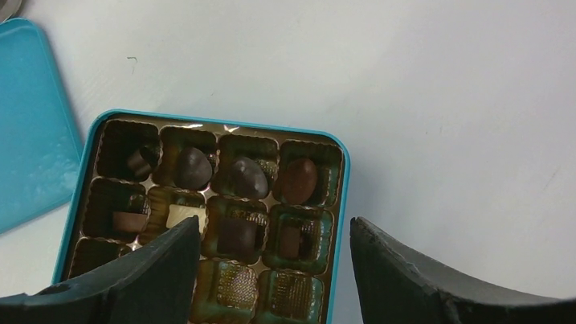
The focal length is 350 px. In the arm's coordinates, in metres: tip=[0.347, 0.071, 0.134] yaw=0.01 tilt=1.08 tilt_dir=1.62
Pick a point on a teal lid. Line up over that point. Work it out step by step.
Teal lid: at (8, 134)
Spot straight below the gripper: (287, 234)
Offset right in the picture ≈ -0.254 m
Offset up in the picture ≈ 0.093 m
Picture right, in the arm's axes = (cos(yaw), sin(yaw)) = (cos(0.01), sin(0.01)) = (1.000, 0.010)
Picture up, in the arm's axes = (-sin(yaw), cos(yaw)) = (-0.010, 1.000)
Move = offset right · picture right + offset up · picture up = -0.254 · (1.000, 0.010) + 0.093 · (-0.010, 1.000) = (-0.255, 0.090) m
Target = tip + move = (0.347, 0.071) + (-0.255, 0.090) = (0.092, 0.161) m
Length of the move = √((-0.255)² + 0.090²) = 0.270 m
Lined up before moving (within 0.02 m)? 0.270 ≥ 0.02, so no
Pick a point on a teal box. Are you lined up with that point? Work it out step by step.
Teal box: at (261, 311)
Spot straight below the gripper: (287, 234)
Offset right in the picture ≈ -0.019 m
Offset up in the picture ≈ -0.052 m
Picture right, in the arm's axes = (cos(yaw), sin(yaw)) = (cos(0.01), sin(0.01)) = (1.000, 0.010)
Picture up, in the arm's axes = (-sin(yaw), cos(yaw)) = (-0.010, 1.000)
Move = offset right · picture right + offset up · picture up = -0.019 · (1.000, 0.010) + (-0.052) · (-0.010, 1.000) = (-0.018, -0.052) m
Target = tip + move = (0.347, 0.071) + (-0.018, -0.052) = (0.329, 0.019) m
Length of the move = √((-0.018)² + (-0.052)²) = 0.055 m
Lined up (within 0.02 m)? 0.055 ≥ 0.02, so no
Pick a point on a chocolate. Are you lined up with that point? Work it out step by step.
Chocolate: at (193, 166)
Spot straight below the gripper: (287, 234)
Offset right in the picture ≈ -0.069 m
Offset up in the picture ≈ 0.050 m
Picture right, in the arm's axes = (cos(yaw), sin(yaw)) = (cos(0.01), sin(0.01)) = (1.000, 0.010)
Picture up, in the arm's axes = (-sin(yaw), cos(yaw)) = (-0.010, 1.000)
Move = offset right · picture right + offset up · picture up = -0.069 · (1.000, 0.010) + 0.050 · (-0.010, 1.000) = (-0.070, 0.049) m
Target = tip + move = (0.347, 0.071) + (-0.070, 0.049) = (0.277, 0.120) m
Length of the move = √((-0.070)² + 0.049²) = 0.085 m
Lined up (within 0.02 m)? 0.085 ≥ 0.02, so no
